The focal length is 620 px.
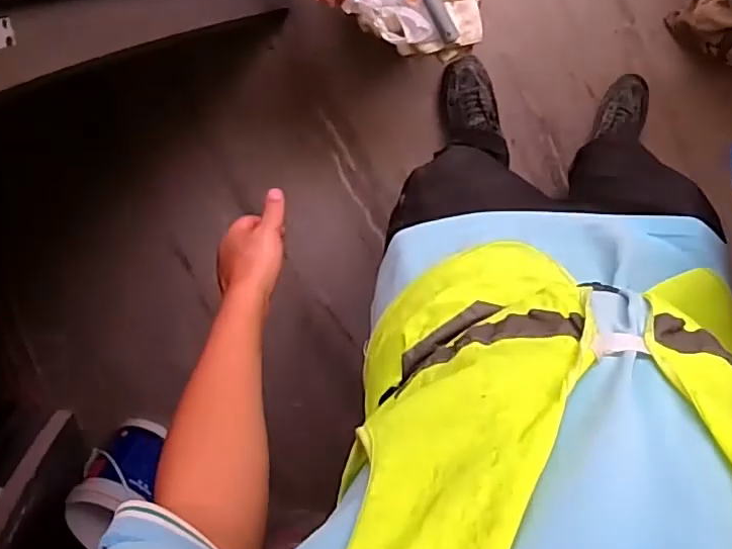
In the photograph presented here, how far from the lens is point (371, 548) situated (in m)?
0.239

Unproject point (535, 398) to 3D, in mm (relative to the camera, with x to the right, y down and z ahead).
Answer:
(84, 64, 302)

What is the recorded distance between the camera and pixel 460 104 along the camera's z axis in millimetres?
1145

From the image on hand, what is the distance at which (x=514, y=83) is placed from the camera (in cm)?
116.3

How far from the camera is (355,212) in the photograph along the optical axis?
4.252ft

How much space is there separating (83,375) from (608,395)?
5.024 ft

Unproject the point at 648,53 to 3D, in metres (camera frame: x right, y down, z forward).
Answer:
(0.542, -0.437, 1.073)

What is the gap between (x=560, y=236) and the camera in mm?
529

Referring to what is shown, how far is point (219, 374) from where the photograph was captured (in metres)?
0.471

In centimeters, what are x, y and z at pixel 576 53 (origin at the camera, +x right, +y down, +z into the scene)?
(39.8, -43.3, 110.7)

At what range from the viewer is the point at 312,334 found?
1.358 meters

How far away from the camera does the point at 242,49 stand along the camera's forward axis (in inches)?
45.78

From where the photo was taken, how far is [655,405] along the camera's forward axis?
0.288m
